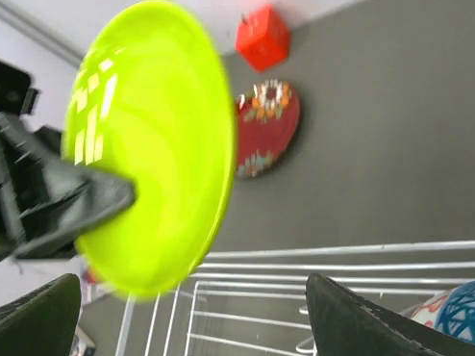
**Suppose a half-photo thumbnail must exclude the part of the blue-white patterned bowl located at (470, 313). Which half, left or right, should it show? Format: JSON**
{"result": "left"}

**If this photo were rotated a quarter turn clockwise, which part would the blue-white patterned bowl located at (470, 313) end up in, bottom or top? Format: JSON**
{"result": "bottom"}

